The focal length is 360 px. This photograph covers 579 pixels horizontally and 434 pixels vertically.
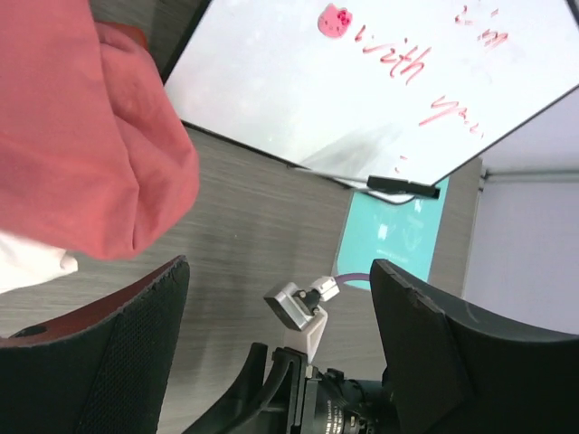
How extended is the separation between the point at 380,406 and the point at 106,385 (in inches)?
10.56

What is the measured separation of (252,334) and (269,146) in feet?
0.736

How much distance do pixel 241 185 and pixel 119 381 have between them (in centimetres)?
32.9

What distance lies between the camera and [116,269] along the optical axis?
326 millimetres

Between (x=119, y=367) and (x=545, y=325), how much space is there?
0.867 meters

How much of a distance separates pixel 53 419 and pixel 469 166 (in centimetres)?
81.3

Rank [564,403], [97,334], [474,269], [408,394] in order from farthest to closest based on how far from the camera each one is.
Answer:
[474,269]
[408,394]
[97,334]
[564,403]

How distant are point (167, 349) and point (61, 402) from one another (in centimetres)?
5.8

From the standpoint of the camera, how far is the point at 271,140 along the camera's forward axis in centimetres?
39.4

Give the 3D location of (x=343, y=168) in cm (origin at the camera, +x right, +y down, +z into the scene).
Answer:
(6.9, -6.6, 46.3)

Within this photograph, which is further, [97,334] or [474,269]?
[474,269]

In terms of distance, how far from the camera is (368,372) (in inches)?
22.61

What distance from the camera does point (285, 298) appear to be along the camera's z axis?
0.310 meters

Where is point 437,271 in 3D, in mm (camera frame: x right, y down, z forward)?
(286, 103, 688)

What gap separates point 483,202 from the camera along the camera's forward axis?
85.7 cm

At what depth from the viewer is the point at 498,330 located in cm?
6.9

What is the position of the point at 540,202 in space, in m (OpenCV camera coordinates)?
(0.545, -0.037, 0.766)

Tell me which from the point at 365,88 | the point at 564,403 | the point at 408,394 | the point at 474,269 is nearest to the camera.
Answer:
the point at 564,403

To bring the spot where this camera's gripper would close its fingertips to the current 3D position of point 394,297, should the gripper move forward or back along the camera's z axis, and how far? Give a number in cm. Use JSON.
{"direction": "back", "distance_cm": 3.3}

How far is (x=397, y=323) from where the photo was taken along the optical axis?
114 millimetres

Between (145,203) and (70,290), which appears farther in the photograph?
(70,290)

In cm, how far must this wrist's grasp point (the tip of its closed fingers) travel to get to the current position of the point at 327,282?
17.3

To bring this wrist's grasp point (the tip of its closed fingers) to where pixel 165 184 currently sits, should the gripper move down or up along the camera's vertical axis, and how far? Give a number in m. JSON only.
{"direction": "up", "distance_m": 0.044}

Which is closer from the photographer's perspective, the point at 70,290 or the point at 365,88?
the point at 70,290

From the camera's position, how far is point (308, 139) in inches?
15.94

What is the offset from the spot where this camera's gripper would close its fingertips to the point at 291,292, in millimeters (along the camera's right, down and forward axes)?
(5, 47, 165)

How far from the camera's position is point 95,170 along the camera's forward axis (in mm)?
247
